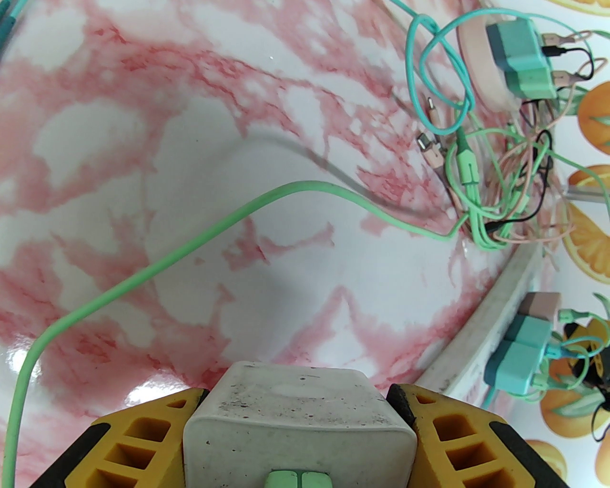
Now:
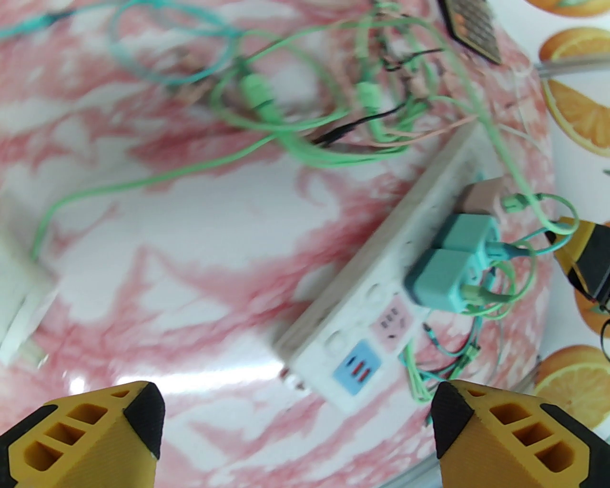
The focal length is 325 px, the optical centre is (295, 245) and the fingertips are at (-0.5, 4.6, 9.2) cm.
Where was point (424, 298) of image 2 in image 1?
[501, 380]
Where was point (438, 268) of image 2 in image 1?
[516, 358]
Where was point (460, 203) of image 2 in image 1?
[524, 306]
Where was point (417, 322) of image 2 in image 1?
[478, 398]
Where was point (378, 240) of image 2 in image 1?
[478, 327]
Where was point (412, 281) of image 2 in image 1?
[496, 365]
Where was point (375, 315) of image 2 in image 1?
[467, 390]
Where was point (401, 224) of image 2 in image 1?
[496, 317]
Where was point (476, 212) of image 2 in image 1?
[539, 317]
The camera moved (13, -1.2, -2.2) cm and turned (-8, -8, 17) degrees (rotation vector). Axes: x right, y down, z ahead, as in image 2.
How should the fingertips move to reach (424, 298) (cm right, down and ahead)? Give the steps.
In image 1: (501, 380)
Lens distortion: too large to triangulate
Depth by eye ≈ 21.1 cm
Right of the camera ≈ 9.1 cm
Down from the camera ≈ 3.7 cm
Offset = (right, down, depth) − fingertips = (9.1, 3.7, 21.1) − (-0.5, 4.6, 9.2) = (9.6, -0.9, 11.9) cm
Would closing now pinch that exact spot? no
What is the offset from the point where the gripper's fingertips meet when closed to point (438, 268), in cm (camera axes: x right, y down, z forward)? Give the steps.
In image 1: (516, 358)
Lens distortion: too large to triangulate
Depth by eye ≈ 20.9 cm
Right of the camera ≈ 9.9 cm
Down from the camera ≈ 1.6 cm
Offset = (right, down, depth) − fingertips = (9.9, 1.6, 20.9) − (-0.5, 4.6, 9.2) = (10.4, -3.0, 11.7) cm
Would closing now pinch that exact spot? no
